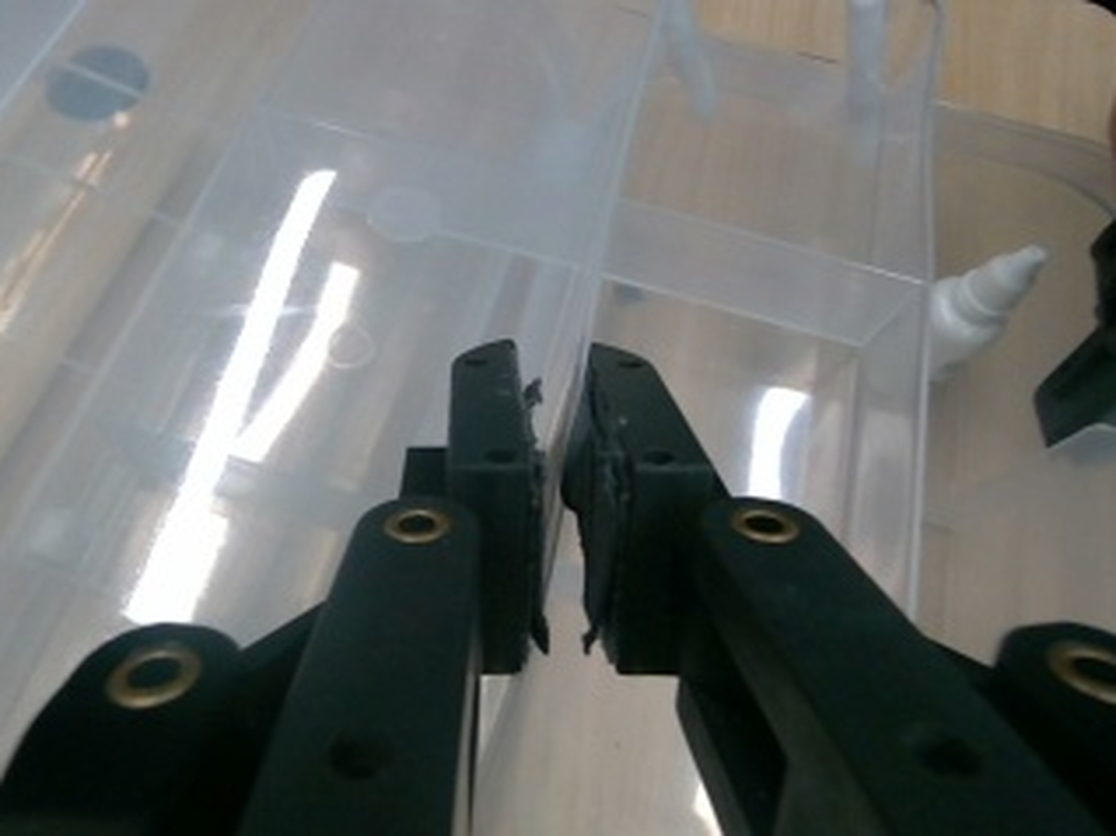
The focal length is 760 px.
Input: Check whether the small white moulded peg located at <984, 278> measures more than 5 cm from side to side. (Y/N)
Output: N
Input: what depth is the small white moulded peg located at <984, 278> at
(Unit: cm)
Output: 26 cm
